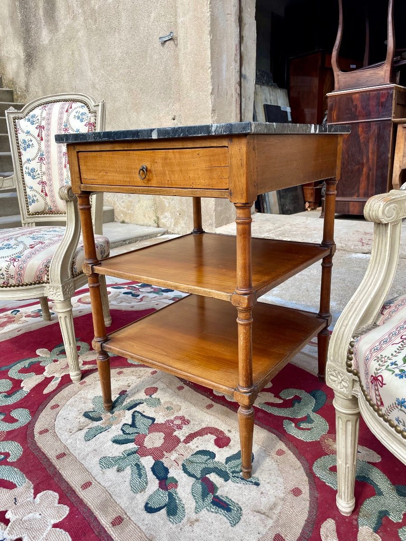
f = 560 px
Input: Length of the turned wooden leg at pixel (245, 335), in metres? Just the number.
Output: 0.61
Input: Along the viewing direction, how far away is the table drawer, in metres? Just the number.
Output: 1.26
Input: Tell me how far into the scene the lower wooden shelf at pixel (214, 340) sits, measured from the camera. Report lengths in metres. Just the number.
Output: 1.52
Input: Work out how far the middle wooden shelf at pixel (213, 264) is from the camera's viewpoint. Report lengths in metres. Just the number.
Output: 1.51
